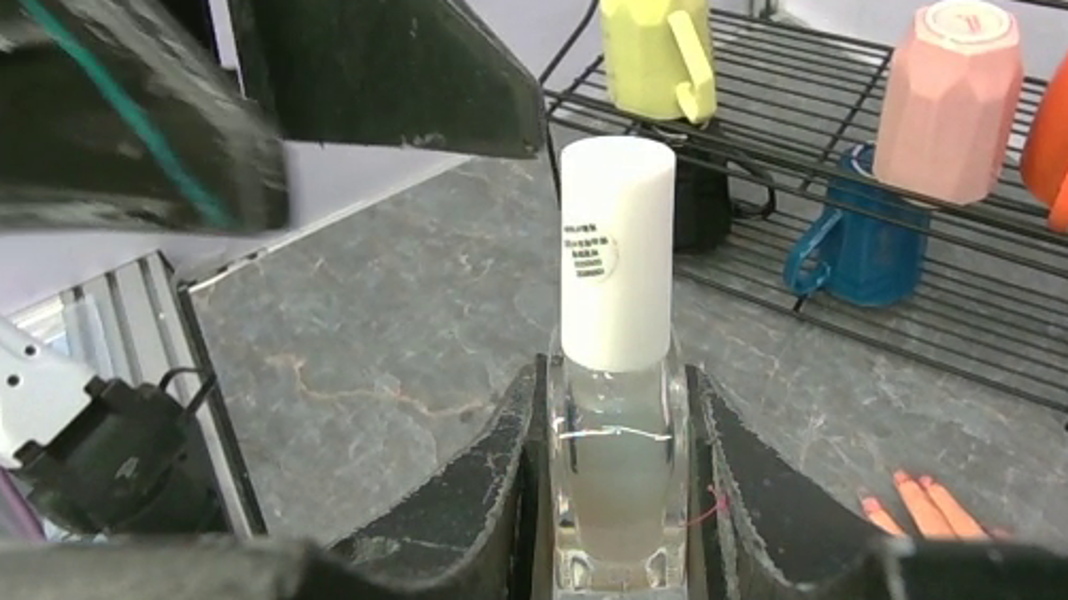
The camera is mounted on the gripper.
If y coordinates were measured upward from the bottom edge of the photo, which of the white cap at (613, 175) or the bottle at (620, 386) would have the smaller y?
the bottle
When the blue mug at (869, 260) is spotted before the bottle at (620, 386) during a straight side-to-side glance across the photo, toward which side, right or left, is the glance moving?
left
For the slowest grab of the blue mug at (869, 260), should the gripper parked at the right or left edge of the picture be used?
left
Zoomed in at the bottom of this image and scrolling up, which of the blue mug at (869, 260) or the yellow mug at (652, 3) comes into view first?
the blue mug
